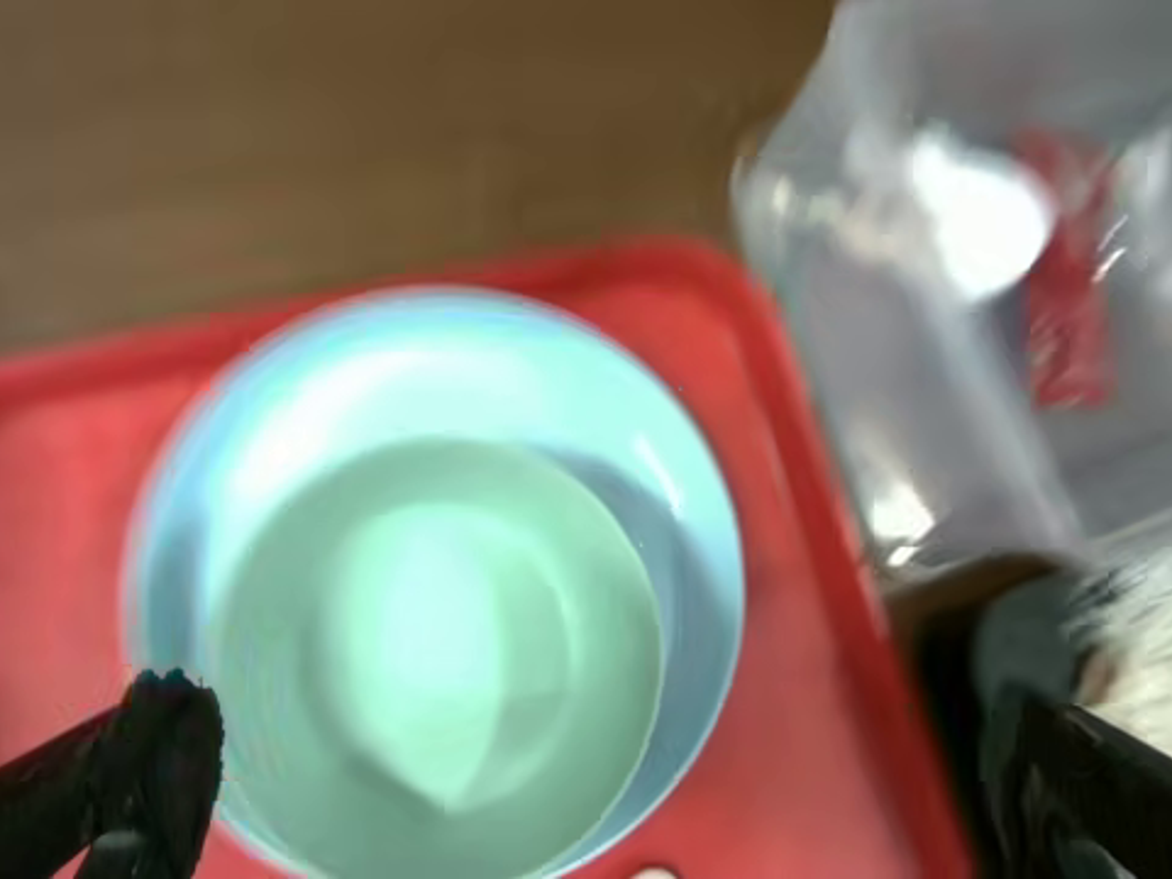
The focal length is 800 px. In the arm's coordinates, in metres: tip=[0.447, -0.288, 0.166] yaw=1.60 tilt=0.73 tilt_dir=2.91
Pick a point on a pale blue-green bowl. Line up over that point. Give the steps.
Pale blue-green bowl: at (430, 609)
Where the gripper would land: (479, 670)
Offset right in the image ≈ -0.016 m
Offset up in the image ≈ 0.019 m
Image right, in the arm's axes = (cos(yaw), sin(yaw)) = (cos(1.60), sin(1.60)) = (-0.029, 1.000)
Image up, in the arm's axes = (-sin(yaw), cos(yaw)) = (-1.000, -0.029)
Move = offset right × image right + offset up × image up = -0.016 × (-0.029, 1.000) + 0.019 × (-1.000, -0.029) = (-0.019, -0.017) m
New position = tip + move = (0.447, -0.288) + (-0.019, -0.017) = (0.428, -0.305) m
Length of the move = √((-0.019)² + (-0.017)²) = 0.025 m
Lined up before the move (within 0.02 m)? 0.025 ≥ 0.02, so no
